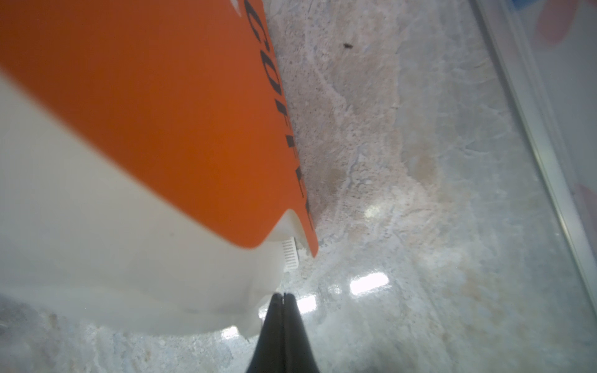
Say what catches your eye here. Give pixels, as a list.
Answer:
- orange holder (145, 113)

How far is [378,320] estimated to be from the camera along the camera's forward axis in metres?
0.133

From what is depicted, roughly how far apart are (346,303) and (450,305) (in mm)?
59

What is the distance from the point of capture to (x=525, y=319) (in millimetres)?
116

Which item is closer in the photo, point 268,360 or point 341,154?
point 268,360

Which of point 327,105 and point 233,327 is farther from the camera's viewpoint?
point 233,327

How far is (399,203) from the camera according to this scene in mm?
119

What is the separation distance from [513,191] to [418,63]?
0.259 feet

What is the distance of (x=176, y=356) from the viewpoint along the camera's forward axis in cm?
17.2

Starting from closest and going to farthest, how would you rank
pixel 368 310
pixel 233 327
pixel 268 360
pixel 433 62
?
pixel 268 360
pixel 433 62
pixel 368 310
pixel 233 327

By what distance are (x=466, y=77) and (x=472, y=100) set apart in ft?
0.035

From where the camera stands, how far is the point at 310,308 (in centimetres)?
14.1

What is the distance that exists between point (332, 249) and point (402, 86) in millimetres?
95

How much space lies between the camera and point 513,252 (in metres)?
0.112

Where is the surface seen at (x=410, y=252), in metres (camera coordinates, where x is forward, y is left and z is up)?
(0.123, -0.075, -0.037)

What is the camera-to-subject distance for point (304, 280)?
0.138m

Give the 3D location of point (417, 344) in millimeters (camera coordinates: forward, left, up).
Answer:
(130, -85, -92)

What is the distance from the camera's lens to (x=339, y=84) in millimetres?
116
